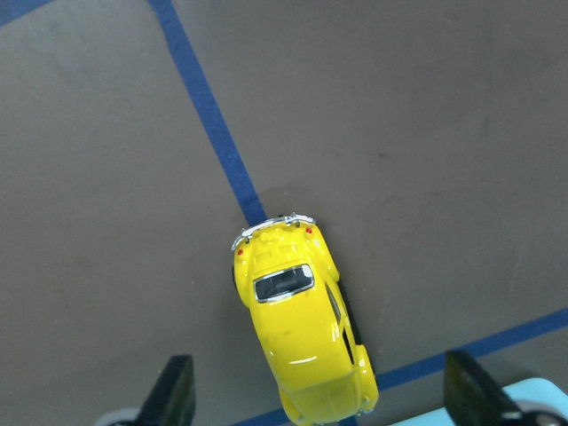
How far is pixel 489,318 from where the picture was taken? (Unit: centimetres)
I'd estimate 20.8 cm.
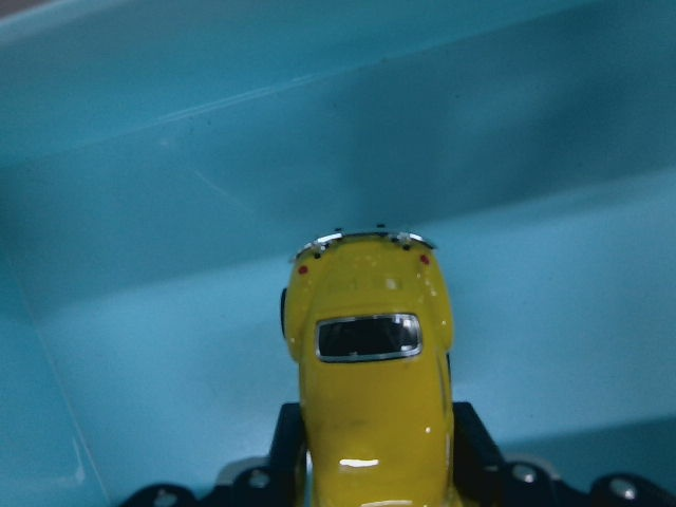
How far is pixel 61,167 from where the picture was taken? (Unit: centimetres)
I'd estimate 19.2 cm.
